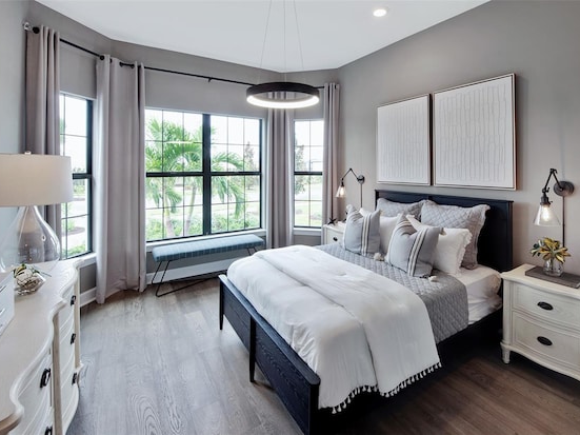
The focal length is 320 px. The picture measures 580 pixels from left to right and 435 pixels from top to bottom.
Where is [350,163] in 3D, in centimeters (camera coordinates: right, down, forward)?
(87, -78, 461)

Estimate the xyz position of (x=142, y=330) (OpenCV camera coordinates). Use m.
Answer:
(-1.37, 1.05, 3.08)

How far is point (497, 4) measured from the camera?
2733 millimetres

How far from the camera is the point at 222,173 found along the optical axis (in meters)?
4.74

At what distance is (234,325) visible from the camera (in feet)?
8.95

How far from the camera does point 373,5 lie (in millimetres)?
2933

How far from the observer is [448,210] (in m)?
2.97

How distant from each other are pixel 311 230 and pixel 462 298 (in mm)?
2882

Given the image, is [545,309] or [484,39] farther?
[484,39]

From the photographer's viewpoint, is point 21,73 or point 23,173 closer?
point 23,173

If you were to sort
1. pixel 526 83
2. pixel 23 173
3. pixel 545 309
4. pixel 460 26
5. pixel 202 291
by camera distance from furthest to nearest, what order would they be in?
pixel 202 291 → pixel 460 26 → pixel 526 83 → pixel 545 309 → pixel 23 173

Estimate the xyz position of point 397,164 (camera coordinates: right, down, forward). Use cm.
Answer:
(128, -63, 379)

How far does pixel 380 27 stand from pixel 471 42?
0.93m

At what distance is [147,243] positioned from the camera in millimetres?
4287

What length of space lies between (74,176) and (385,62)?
12.4 ft

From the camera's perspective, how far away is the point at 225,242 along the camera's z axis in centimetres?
437

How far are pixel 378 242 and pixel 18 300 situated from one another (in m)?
2.60

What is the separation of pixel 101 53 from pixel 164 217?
2028 millimetres

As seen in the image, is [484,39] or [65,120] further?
[65,120]

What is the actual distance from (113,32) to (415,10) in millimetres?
3180

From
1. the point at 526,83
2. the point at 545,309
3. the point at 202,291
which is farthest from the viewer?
the point at 202,291

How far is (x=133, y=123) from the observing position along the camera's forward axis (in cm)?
391

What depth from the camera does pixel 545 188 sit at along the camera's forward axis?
8.05ft
